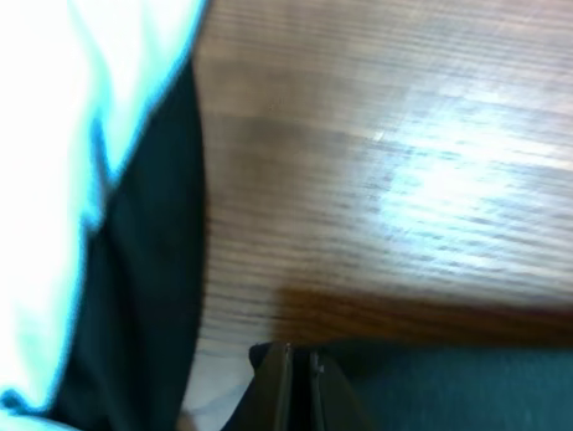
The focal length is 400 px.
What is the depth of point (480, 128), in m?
0.137
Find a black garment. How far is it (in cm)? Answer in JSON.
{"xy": [129, 359], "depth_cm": 13.9}
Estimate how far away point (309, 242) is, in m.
0.145
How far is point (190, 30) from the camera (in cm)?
12.6
